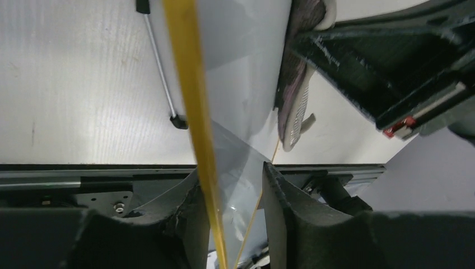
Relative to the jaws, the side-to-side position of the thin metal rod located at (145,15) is 3.0 in left.
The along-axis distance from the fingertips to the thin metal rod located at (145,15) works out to 4.7 in.
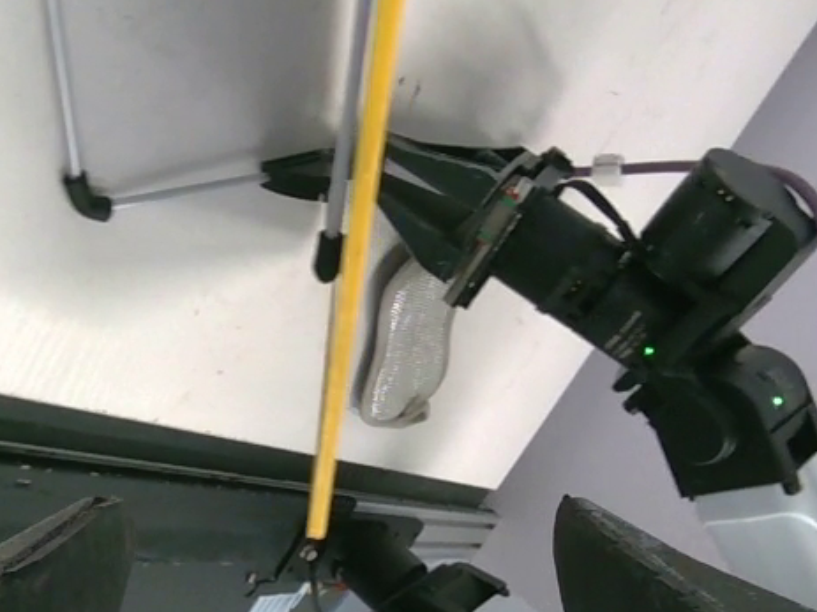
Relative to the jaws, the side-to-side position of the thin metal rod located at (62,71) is 4.2 in left.
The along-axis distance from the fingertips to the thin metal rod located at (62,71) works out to 7.9 in.
